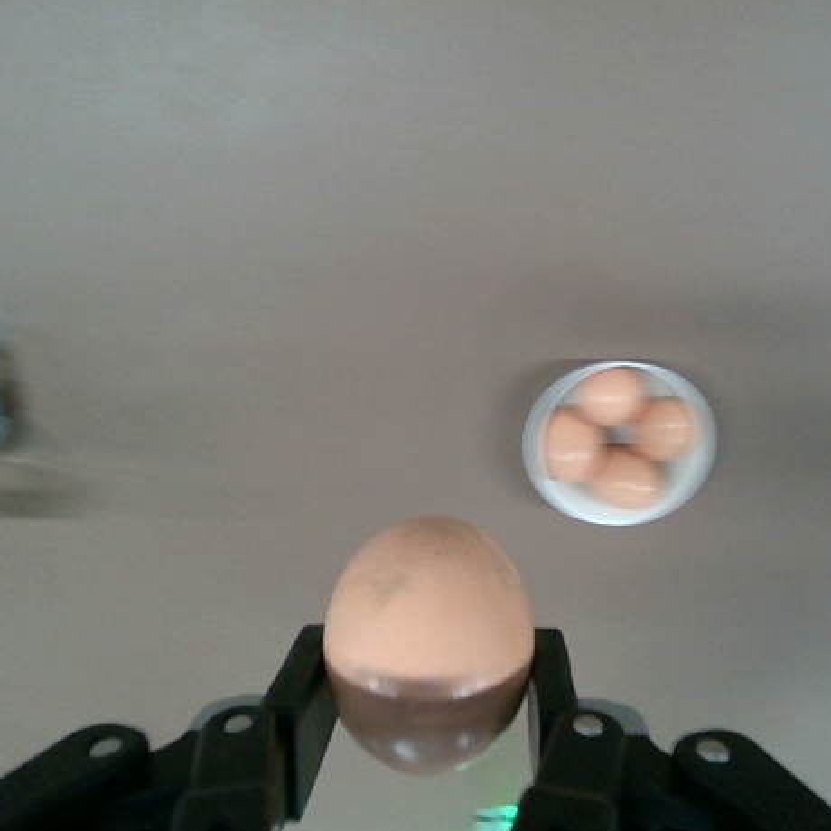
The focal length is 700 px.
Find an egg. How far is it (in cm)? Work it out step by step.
Position in the image: (427, 606)
Opposite edges: (429, 519), (429, 774)
Span in pixels = 774 − 519 = 255 px
True span ≈ 5.1 cm
Distance from the camera = focal length × true span / span in pixels = 700 × 5.1 / 255 = 14.0 cm
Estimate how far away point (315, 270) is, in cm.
48.2
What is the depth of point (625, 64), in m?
0.432
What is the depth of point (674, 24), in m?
0.424
